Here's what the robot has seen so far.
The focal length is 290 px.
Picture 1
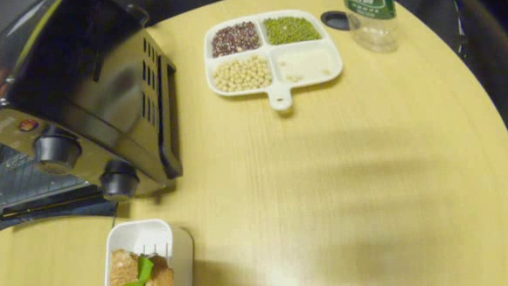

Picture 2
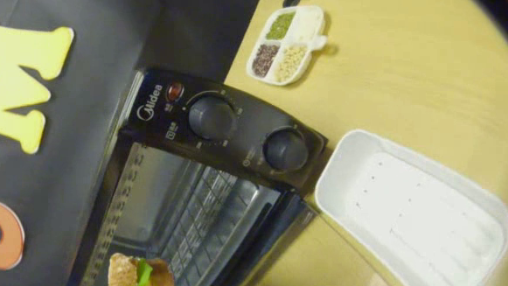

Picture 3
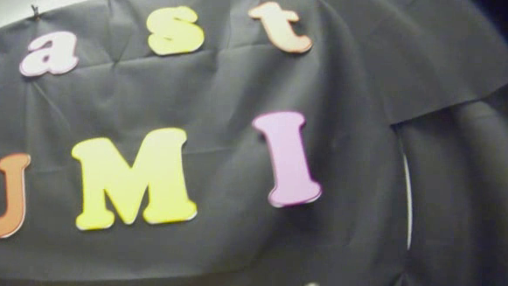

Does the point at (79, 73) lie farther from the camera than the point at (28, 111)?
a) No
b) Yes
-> b) Yes
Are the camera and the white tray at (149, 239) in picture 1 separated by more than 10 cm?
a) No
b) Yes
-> b) Yes
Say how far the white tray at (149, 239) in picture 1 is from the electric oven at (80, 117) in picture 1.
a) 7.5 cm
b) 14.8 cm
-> b) 14.8 cm
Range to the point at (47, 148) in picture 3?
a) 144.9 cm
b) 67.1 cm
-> b) 67.1 cm
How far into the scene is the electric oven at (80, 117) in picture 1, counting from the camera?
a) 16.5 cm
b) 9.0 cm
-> a) 16.5 cm
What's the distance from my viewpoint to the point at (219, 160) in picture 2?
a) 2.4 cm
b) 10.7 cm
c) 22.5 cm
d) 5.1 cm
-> c) 22.5 cm
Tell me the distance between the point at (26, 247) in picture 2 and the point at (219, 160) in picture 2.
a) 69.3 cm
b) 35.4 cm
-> a) 69.3 cm
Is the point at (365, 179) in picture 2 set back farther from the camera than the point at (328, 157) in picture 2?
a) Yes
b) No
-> b) No
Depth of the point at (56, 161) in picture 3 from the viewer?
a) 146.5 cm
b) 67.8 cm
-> b) 67.8 cm
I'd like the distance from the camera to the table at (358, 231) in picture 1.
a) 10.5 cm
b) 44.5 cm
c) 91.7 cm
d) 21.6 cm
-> d) 21.6 cm
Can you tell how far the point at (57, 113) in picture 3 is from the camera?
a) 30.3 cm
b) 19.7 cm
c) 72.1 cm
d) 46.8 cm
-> c) 72.1 cm
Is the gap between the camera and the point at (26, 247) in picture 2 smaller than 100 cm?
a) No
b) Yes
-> b) Yes
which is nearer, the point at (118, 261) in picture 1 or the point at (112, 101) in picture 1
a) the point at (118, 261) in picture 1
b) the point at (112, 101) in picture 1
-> a) the point at (118, 261) in picture 1
